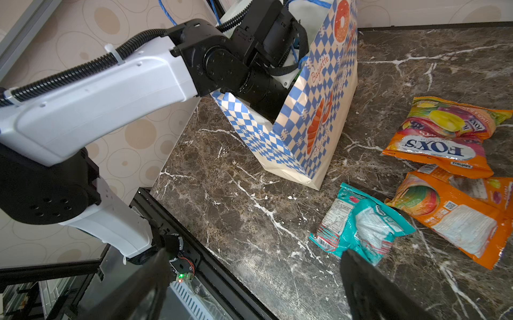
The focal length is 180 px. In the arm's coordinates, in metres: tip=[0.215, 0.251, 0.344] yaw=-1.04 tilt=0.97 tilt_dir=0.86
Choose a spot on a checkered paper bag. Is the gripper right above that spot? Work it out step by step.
Checkered paper bag: pixel (292, 148)
Spot straight below the gripper: (326, 251)
Gap right in the picture ~ -0.002 m
Gap up in the picture ~ 0.118 m
Picture right, in the arm's axes = (cos(yaw), sin(yaw)) = (cos(-1.04), sin(-1.04)) = (0.506, -0.862)
Picture up, in the arm's axes = (-sin(yaw), cos(yaw)) = (0.862, 0.506)
Move = gap right * picture right + gap up * picture up = -0.002 * (0.506, -0.862) + 0.118 * (0.862, 0.506) = (0.101, 0.061) m
Target = tip + move = (0.215, 0.251) + (0.101, 0.061) = (0.316, 0.312) m
Length of the move = sqrt(0.101**2 + 0.061**2) = 0.118 m
Lined up (within 0.02 m)? 0.118 >= 0.02, so no
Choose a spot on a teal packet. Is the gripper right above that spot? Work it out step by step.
Teal packet: pixel (362, 226)
Spot straight below the gripper: (326, 251)
Gap right in the picture ~ 0.070 m
Gap up in the picture ~ 0.040 m
Picture right, in the arm's axes = (cos(yaw), sin(yaw)) = (cos(-1.04), sin(-1.04)) = (0.506, -0.862)
Picture up, in the arm's axes = (-sin(yaw), cos(yaw)) = (0.862, 0.506)
Move = gap right * picture right + gap up * picture up = 0.070 * (0.506, -0.862) + 0.040 * (0.862, 0.506) = (0.070, -0.040) m
Target = tip + move = (0.215, 0.251) + (0.070, -0.040) = (0.285, 0.211) m
Length of the move = sqrt(0.070**2 + (-0.040)**2) = 0.081 m
Lined up (within 0.02 m)? 0.081 >= 0.02, so no
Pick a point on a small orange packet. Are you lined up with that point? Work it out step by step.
Small orange packet: pixel (444, 130)
Spot straight below the gripper: (326, 251)
Gap right in the picture ~ 0.232 m
Gap up in the picture ~ 0.186 m
Picture right, in the arm's axes = (cos(yaw), sin(yaw)) = (cos(-1.04), sin(-1.04)) = (0.506, -0.862)
Picture up, in the arm's axes = (-sin(yaw), cos(yaw)) = (0.862, 0.506)
Move = gap right * picture right + gap up * picture up = 0.232 * (0.506, -0.862) + 0.186 * (0.862, 0.506) = (0.278, -0.106) m
Target = tip + move = (0.215, 0.251) + (0.278, -0.106) = (0.493, 0.145) m
Length of the move = sqrt(0.278**2 + (-0.106)**2) = 0.298 m
Lined up (within 0.02 m)? 0.298 >= 0.02, so no
